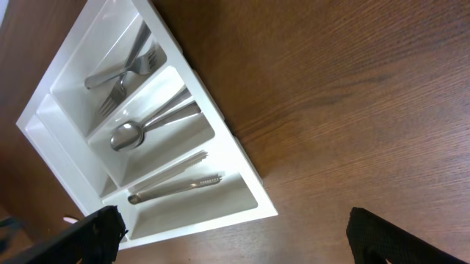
Q: Still short of the fork at (142, 65) after the jaws advance 520 mm straight ahead? Answer yes or no.
A: no
Q: Side offset from my fingertips to the utensil at (158, 191) in millimeters?
A: left by 136 mm
Q: Relative to the gripper, is the fork at (142, 65) on the left? Answer yes or no.
A: yes
Q: Can you tell how far the utensil at (158, 191) is from the camera in millimeters?
A: 431 mm
